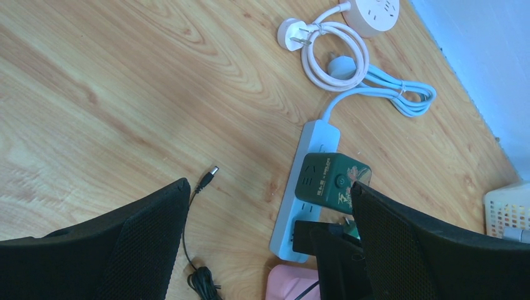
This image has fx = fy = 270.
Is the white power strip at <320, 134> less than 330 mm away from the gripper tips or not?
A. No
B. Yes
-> B.
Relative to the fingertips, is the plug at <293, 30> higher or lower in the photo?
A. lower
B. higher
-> B.
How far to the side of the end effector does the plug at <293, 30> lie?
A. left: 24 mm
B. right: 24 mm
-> B.
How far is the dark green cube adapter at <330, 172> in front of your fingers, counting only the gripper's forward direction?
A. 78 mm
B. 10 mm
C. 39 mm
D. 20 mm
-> A.
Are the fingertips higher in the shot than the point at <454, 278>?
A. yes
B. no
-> A.
